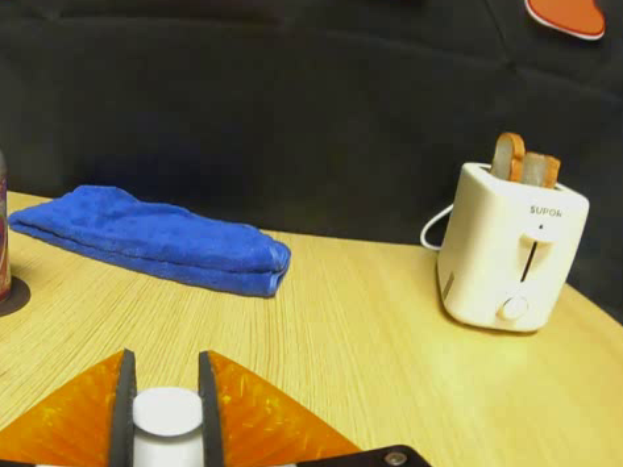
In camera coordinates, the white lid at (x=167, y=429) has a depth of 11 cm.
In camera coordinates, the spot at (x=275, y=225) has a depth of 63 cm.
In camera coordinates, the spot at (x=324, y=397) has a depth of 31 cm.
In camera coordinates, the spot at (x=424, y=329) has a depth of 43 cm.
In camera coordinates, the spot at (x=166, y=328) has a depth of 35 cm.
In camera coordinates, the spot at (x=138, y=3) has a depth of 45 cm.
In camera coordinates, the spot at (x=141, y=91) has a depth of 52 cm.
